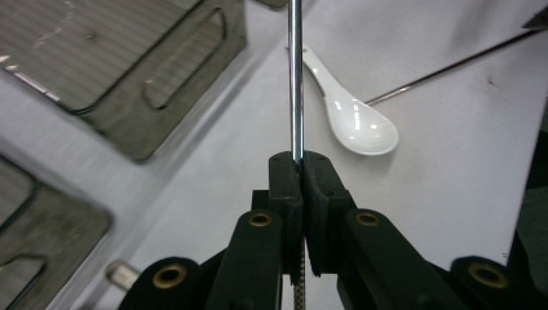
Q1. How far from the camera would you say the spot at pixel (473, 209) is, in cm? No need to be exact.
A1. Depth: 20 centimetres.

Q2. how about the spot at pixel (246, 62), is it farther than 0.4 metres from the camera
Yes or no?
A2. no

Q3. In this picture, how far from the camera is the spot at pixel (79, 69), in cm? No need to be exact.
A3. Around 25 centimetres.

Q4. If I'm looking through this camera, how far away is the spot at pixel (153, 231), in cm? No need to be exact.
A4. Close to 19 centimetres.

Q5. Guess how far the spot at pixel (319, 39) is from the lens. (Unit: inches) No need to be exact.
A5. Somewhere near 10 inches.

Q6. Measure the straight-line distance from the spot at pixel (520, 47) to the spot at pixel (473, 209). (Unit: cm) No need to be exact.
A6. The distance is about 18 centimetres.

